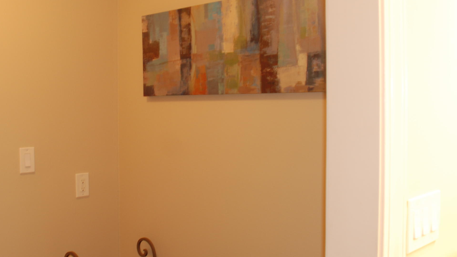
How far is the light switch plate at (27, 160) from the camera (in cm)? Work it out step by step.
Opposite edges: (26, 147), (27, 173)
Physical span ≈ 12.5 cm
Span in the image = √((27 − 26)² + (173 − 147)²) = 26 px
Focal length ≈ 540 px
Distance = focal length × physical span / span in the image = 540 × 12.5 / 26 = 259.6 cm
